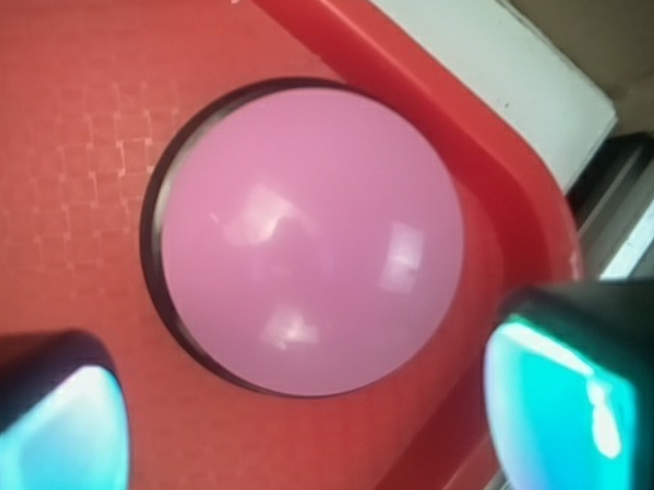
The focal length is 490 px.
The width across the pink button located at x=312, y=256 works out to 0.072 m.
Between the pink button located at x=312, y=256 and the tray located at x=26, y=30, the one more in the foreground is the pink button.
